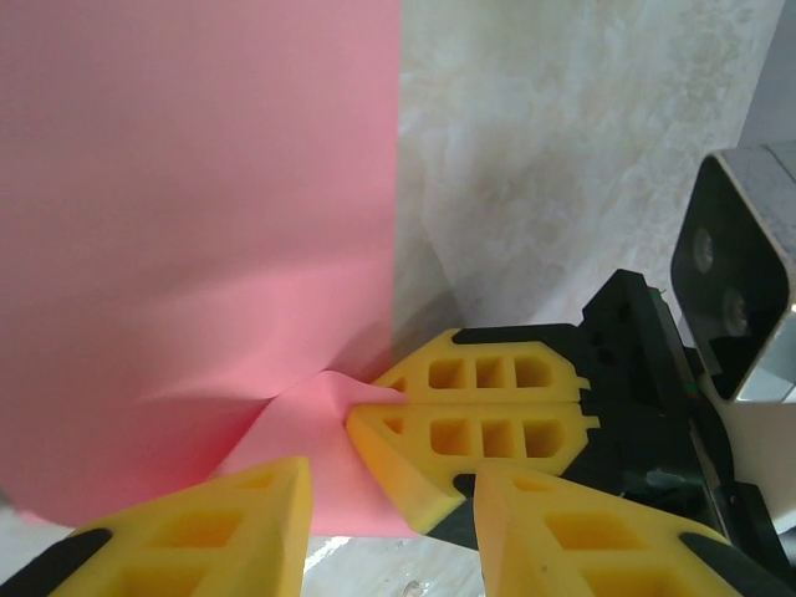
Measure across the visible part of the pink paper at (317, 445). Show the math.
Actual span ≈ 4.0 cm
Edges: (316, 534), (319, 374)
Apparent span = √((319 - 316)² + (534 - 374)²) = 160 px
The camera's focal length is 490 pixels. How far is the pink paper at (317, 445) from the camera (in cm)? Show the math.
Depth = focal length × actual span / apparent span = 490 × 4.0 / 160 = 12.2 cm
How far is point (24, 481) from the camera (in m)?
0.085
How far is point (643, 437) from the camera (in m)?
0.111
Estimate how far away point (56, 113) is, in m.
0.072
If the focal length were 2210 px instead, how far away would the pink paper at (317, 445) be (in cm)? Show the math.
Depth = focal length × actual span / apparent span = 2210 × 4.0 / 160 = 55.2 cm
